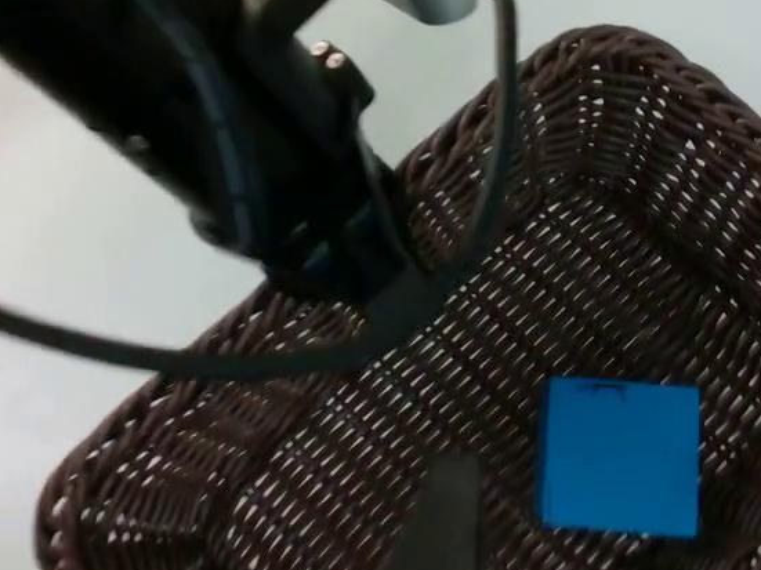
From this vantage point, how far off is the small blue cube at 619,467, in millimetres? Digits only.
332
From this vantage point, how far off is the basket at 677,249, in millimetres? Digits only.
417
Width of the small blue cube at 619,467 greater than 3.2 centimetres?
yes
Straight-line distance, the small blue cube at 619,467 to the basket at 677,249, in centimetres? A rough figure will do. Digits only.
13
